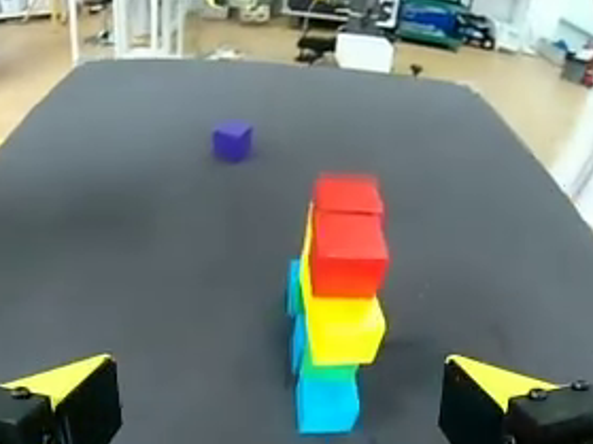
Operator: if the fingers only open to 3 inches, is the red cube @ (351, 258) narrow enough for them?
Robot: yes
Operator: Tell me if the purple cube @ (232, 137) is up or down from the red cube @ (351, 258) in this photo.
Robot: up
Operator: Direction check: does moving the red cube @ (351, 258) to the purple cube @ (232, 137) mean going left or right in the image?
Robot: left
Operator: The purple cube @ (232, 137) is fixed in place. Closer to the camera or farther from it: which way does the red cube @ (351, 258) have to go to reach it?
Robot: farther
